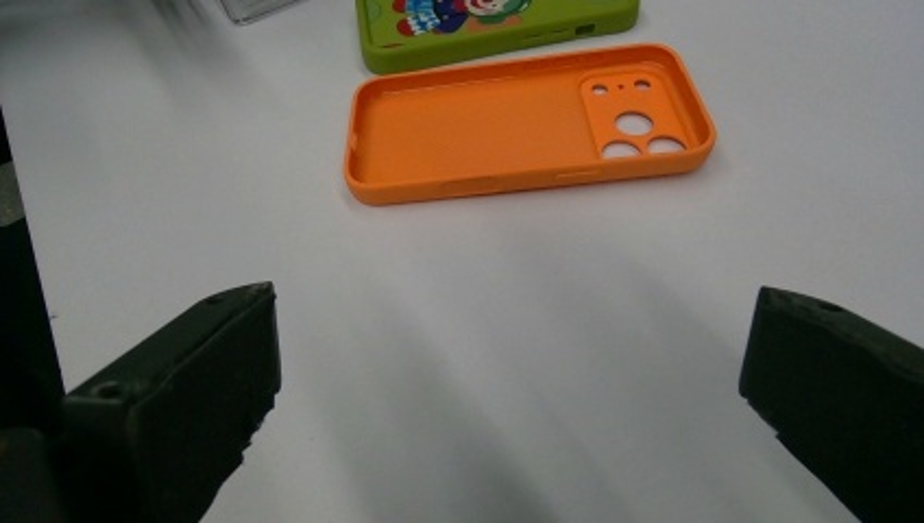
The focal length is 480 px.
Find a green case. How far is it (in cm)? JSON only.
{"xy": [419, 33], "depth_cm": 25.0}
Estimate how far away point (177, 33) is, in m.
0.295
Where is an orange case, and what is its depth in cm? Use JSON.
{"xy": [508, 125], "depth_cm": 21.9}
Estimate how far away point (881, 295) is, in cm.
15.9
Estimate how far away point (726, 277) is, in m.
0.168
